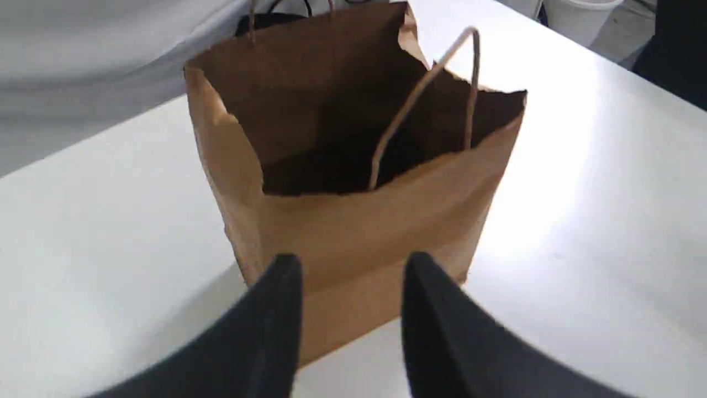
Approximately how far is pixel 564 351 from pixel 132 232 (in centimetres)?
48.4

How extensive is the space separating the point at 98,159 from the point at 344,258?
466mm

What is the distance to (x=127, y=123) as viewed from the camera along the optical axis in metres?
0.713

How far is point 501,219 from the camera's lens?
59.5cm

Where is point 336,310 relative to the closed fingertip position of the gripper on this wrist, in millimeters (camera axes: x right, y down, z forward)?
(-11, 87, 293)

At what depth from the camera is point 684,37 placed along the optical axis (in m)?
0.736

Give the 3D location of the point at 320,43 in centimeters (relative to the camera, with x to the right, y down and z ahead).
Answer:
(-2.3, -10.7, 42.4)

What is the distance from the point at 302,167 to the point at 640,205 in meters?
0.420

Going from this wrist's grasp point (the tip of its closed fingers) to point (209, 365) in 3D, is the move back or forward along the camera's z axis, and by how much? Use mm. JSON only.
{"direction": "back", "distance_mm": 53}

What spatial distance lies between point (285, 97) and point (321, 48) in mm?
53

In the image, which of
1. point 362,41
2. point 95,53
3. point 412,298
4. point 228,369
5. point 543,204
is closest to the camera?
point 228,369

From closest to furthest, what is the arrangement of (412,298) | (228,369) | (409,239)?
(228,369)
(412,298)
(409,239)

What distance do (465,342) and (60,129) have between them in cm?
149.3

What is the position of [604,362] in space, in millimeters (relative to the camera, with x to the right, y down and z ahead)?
(247, 185, 482)

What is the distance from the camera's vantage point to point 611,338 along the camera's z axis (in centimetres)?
49.9

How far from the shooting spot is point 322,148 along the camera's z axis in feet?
1.615

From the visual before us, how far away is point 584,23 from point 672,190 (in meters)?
1.420

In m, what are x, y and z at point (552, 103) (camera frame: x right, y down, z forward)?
(0.301, -0.098, 0.736)

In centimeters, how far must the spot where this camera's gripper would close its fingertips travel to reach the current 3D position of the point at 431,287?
2.9

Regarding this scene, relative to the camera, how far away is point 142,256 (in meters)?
0.566

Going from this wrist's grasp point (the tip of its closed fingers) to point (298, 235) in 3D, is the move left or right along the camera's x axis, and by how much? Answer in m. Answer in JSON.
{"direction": "left", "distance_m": 0.032}

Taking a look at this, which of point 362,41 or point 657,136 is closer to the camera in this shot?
point 362,41

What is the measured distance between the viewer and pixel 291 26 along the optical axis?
1.332ft

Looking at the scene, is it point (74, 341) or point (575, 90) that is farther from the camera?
point (575, 90)

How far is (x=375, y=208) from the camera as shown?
0.298 m

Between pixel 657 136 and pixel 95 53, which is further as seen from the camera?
pixel 95 53

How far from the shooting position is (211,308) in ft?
1.719
